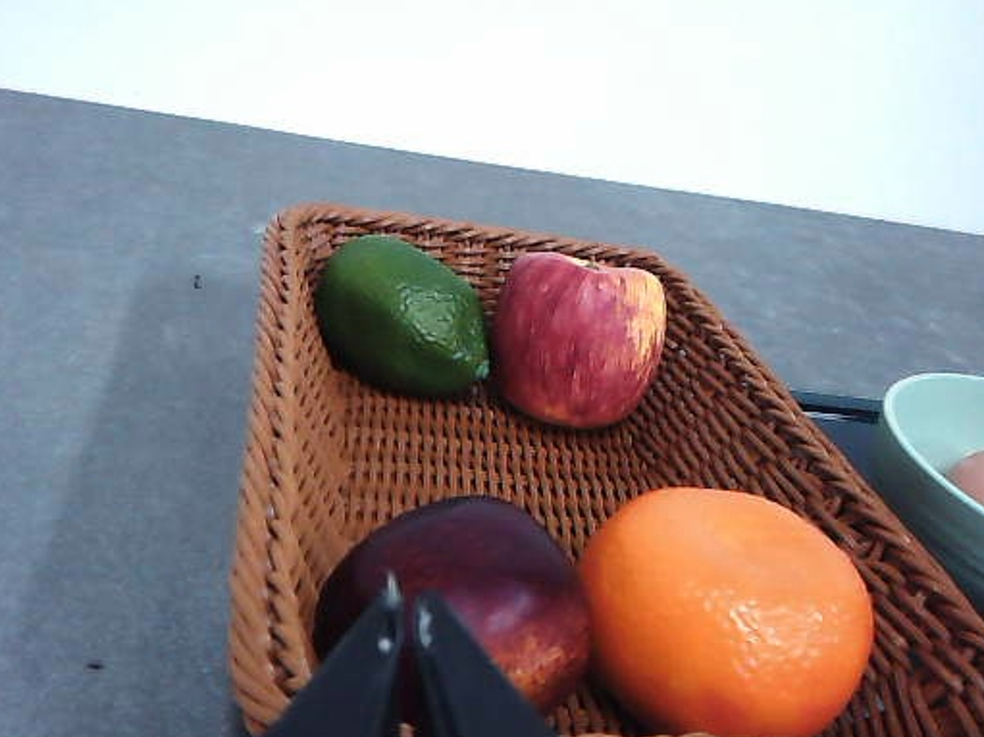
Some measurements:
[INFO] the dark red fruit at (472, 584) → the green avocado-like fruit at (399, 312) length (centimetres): 17
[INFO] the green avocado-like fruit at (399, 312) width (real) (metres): 0.08
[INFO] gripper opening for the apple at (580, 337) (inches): 3
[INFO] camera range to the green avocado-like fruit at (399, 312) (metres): 0.35
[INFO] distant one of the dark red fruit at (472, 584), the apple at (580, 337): apple
